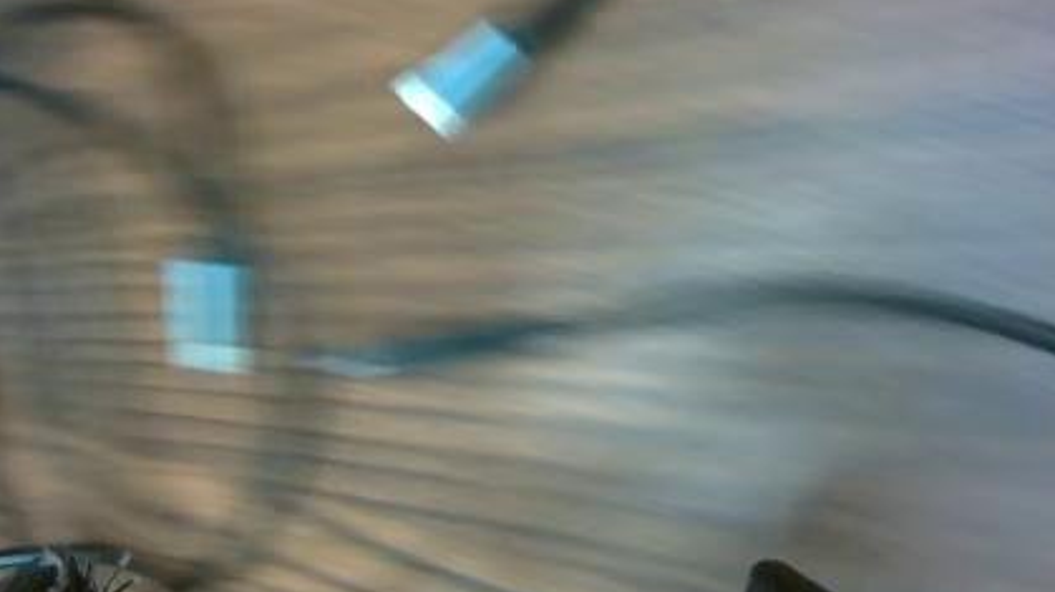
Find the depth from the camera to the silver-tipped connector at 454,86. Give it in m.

It's roughly 0.187 meters from the lens.

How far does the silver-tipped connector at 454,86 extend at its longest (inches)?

I make the silver-tipped connector at 454,86 about 1.0 inches.

